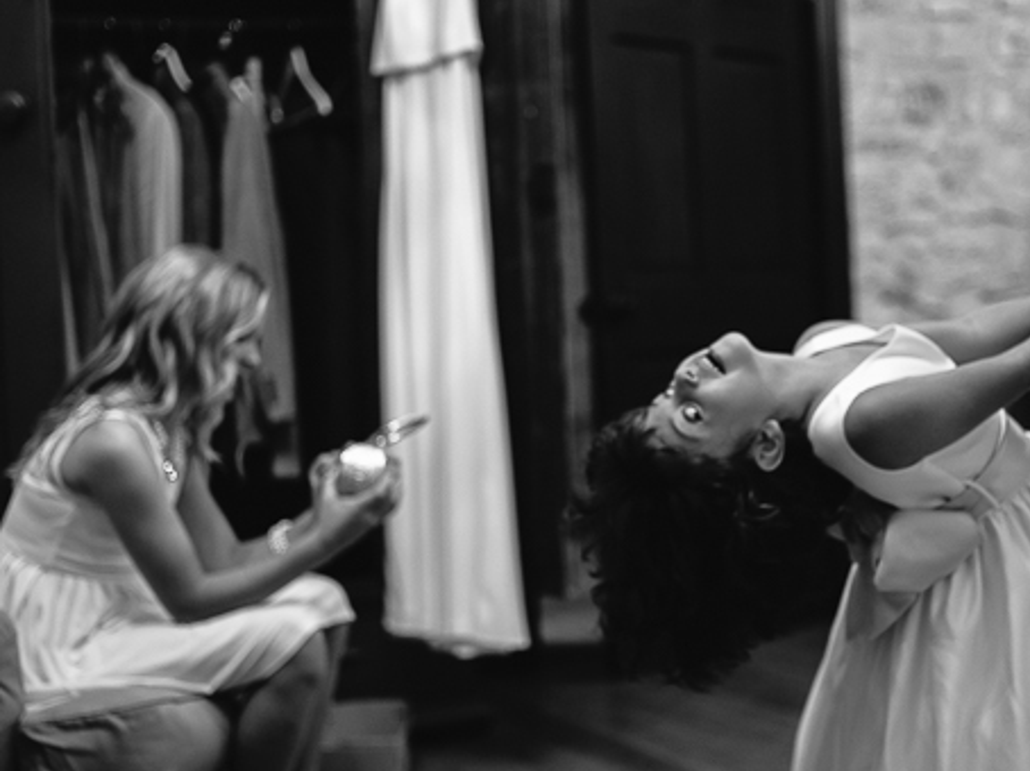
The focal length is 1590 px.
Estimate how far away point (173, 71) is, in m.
3.88
